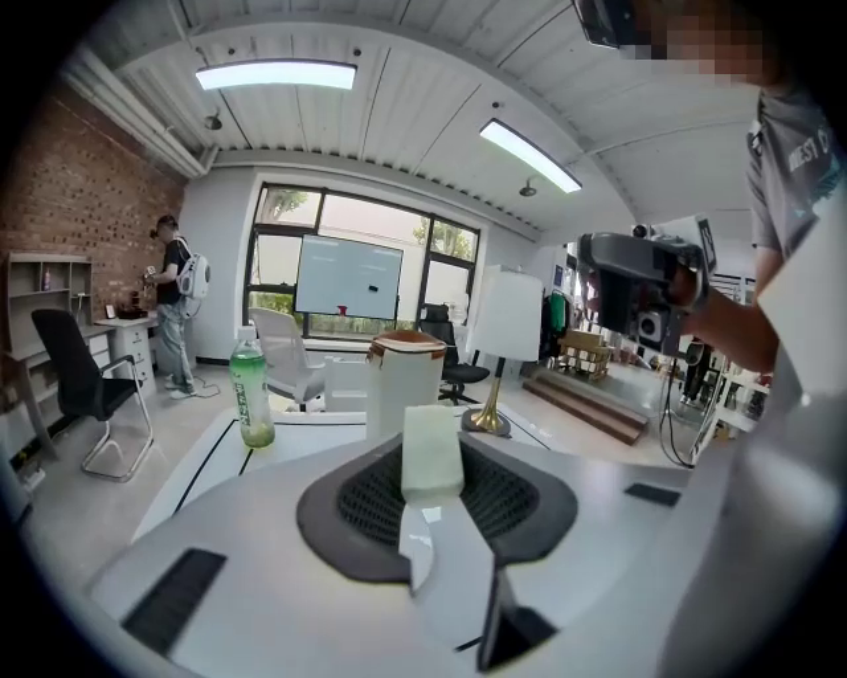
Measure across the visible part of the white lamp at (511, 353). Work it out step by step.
Actual size ≈ 12.0 cm
Edges: (479, 350), (537, 357)
Size in pixels = √((537 - 479)² + (357 - 350)²) = 58 px
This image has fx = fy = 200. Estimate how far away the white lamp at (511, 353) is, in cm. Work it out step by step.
Depth = focal length × actual size / size in pixels = 200 × 12.0 / 58 = 41.4 cm
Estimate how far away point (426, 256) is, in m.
3.105
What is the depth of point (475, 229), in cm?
332.7
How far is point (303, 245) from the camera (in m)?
1.896
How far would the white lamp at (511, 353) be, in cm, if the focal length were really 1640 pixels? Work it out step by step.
Depth = focal length × actual size / size in pixels = 1640 × 12.0 / 58 = 339.3 cm
